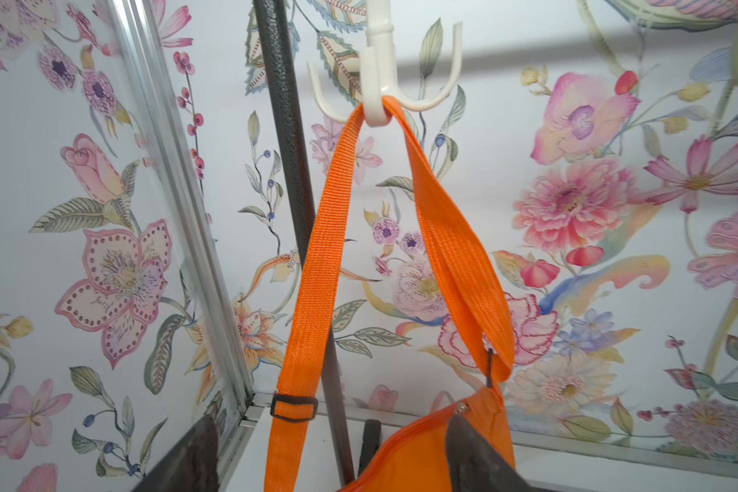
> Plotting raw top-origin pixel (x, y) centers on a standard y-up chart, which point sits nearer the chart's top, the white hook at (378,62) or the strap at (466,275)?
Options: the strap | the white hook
the strap
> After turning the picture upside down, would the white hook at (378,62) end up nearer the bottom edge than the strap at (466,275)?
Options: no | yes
yes
